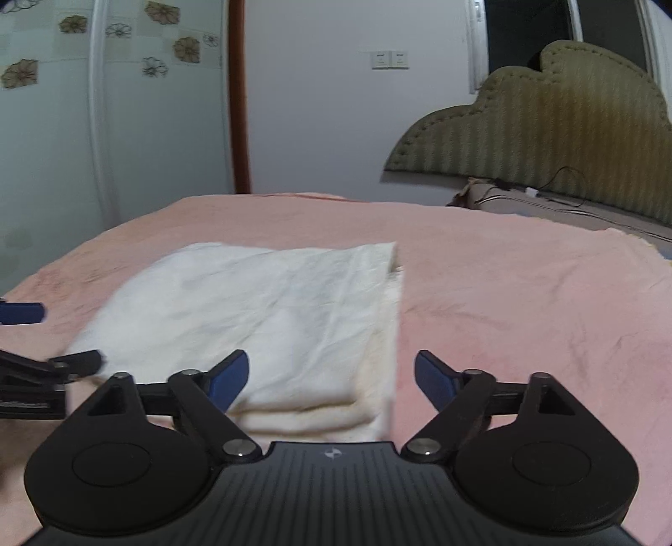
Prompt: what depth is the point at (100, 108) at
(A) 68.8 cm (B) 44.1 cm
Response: A

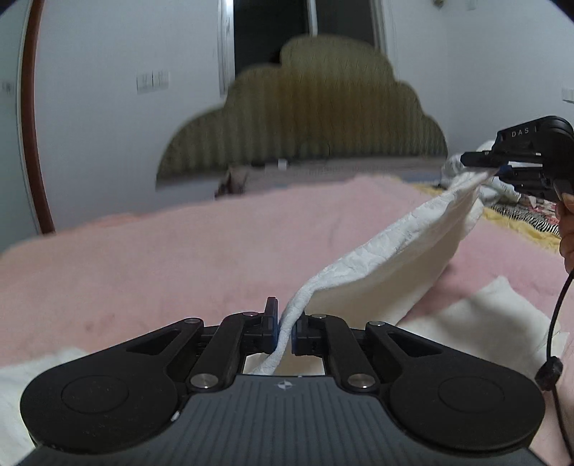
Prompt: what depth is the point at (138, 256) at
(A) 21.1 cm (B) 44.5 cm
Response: B

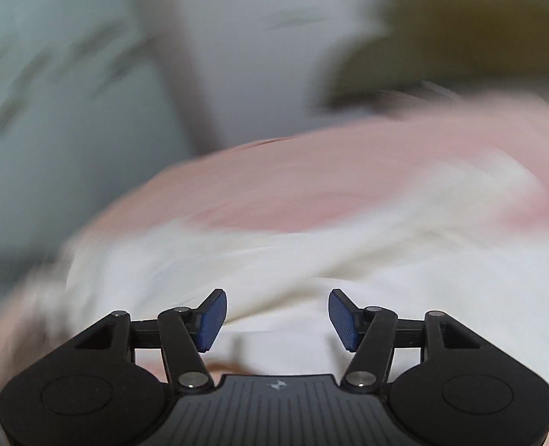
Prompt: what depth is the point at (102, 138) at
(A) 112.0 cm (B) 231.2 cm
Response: A

